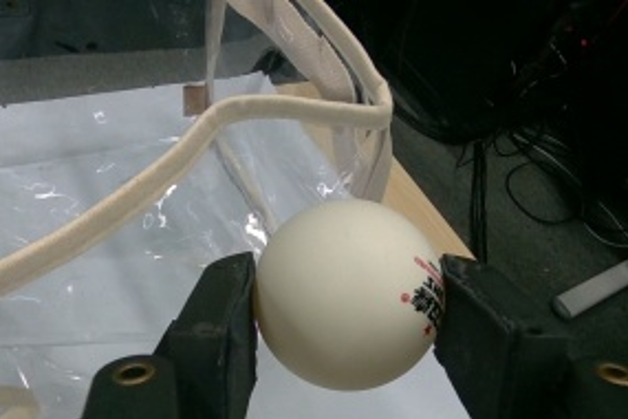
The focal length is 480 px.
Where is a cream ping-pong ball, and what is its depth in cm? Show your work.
Location: (349, 296)
Edge pixels: (254, 294), (441, 294)
Apparent size = 441 - 254 = 187 px
Physical size ≈ 3.4 cm
Distance from the camera = focal length · physical size / apparent size = 480 · 3.4 / 187 = 8.7 cm
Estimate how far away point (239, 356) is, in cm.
7.9
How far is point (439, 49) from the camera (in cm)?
143.7
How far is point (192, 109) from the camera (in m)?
0.398
